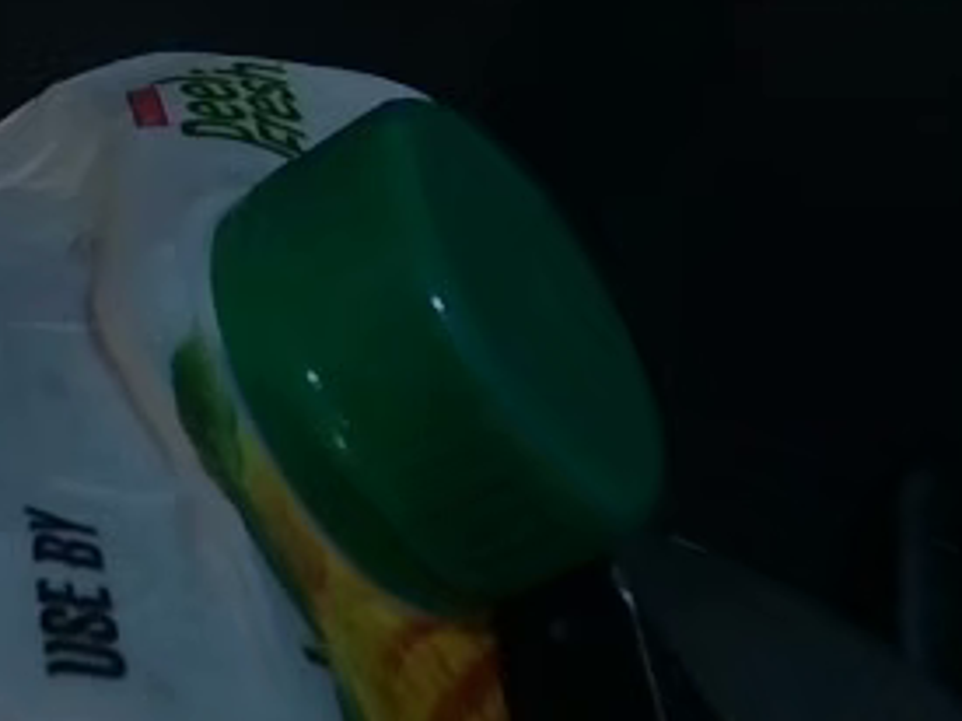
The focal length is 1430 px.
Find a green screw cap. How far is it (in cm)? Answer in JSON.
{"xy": [428, 348], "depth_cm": 7.2}
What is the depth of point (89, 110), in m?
0.117
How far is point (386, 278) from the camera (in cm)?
7.4
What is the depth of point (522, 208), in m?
0.087
